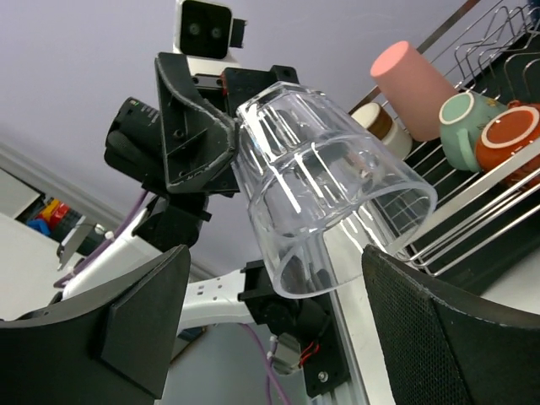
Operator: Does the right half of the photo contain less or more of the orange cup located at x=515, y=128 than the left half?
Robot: more
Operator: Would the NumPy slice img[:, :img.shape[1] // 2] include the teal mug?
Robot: no
